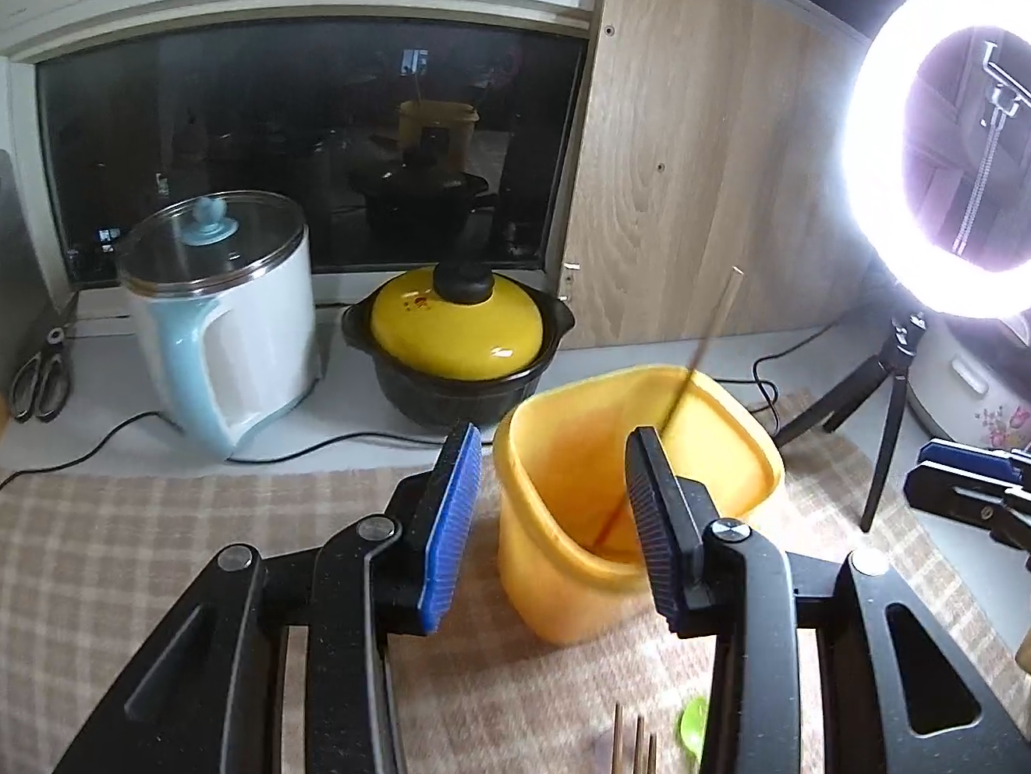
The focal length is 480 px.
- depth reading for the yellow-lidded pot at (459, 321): 36.3 cm
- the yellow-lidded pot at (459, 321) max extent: 14.4 cm
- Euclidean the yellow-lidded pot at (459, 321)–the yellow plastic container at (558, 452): 14.1 cm
